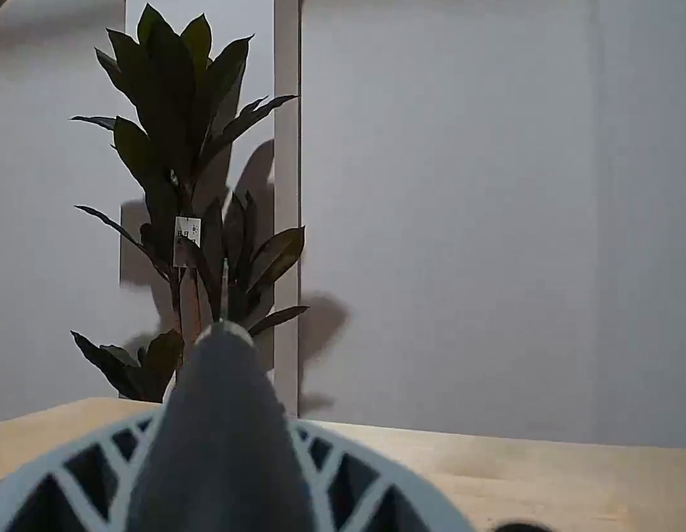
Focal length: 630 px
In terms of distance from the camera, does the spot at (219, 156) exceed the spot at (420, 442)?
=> Yes
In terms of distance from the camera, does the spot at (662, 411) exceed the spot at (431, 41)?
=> No
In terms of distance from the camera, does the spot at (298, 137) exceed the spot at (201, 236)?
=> Yes
